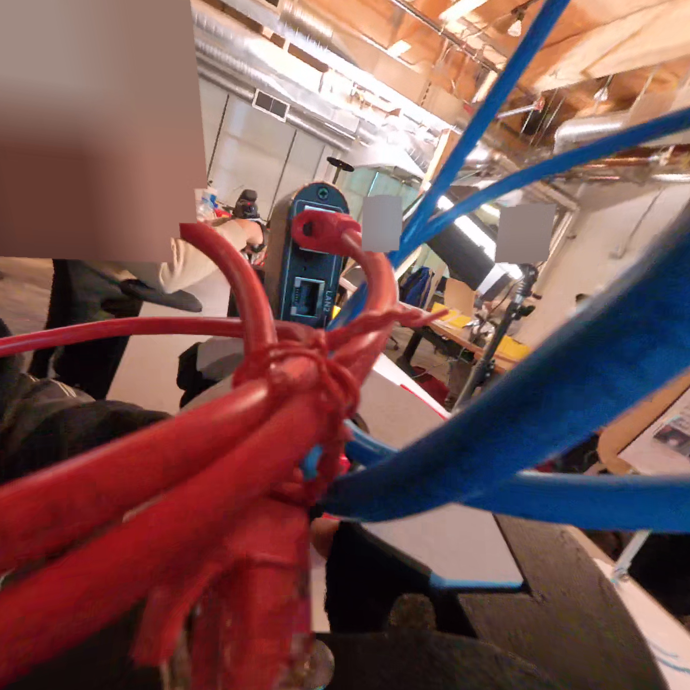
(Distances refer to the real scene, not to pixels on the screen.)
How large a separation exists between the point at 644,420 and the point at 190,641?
2.125 feet

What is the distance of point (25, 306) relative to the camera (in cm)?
224.8

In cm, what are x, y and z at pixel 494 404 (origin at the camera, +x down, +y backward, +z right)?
(0.7, -4.7, 1.7)

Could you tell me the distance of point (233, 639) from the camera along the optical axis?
0.047 m

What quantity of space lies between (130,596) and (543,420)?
2.00 inches

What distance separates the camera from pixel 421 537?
0.068 m

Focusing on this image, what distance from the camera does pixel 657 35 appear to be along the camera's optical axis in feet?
11.447

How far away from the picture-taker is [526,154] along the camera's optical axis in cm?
535.4

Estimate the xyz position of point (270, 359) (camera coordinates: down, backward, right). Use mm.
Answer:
(3, -69, -13)

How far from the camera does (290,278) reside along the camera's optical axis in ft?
0.479

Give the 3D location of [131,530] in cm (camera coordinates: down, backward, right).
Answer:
(2.2, -4.3, -2.5)

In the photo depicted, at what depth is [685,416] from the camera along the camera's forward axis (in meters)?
0.518

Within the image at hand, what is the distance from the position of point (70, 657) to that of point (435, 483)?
51mm

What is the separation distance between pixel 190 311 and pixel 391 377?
55.7cm

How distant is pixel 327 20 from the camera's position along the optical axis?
4.196 m

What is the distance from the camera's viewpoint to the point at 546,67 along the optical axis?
4.435 meters

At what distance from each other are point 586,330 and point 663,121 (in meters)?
0.150
